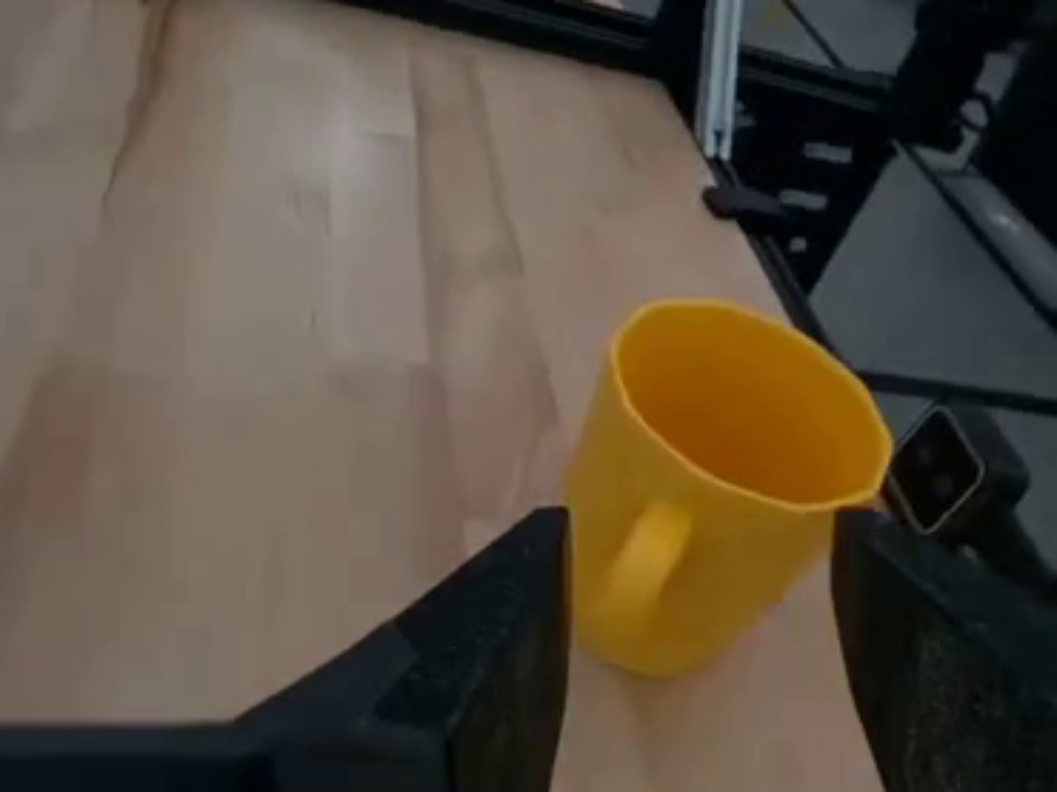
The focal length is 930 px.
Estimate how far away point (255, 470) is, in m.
0.310
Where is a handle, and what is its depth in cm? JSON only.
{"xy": [652, 553], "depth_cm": 23.3}
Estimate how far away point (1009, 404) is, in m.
2.264
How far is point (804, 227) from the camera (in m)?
0.812
